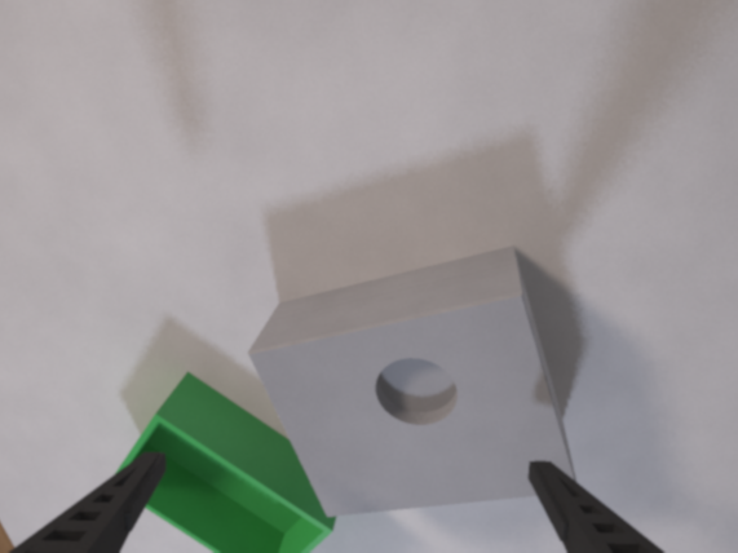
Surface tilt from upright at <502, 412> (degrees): 90
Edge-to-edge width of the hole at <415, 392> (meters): 0.026
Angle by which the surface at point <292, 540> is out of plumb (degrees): 0
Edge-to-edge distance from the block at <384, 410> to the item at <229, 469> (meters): 0.013
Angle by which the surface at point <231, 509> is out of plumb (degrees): 1
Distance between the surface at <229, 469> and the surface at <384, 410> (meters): 0.110
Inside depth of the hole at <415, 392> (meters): 0.006
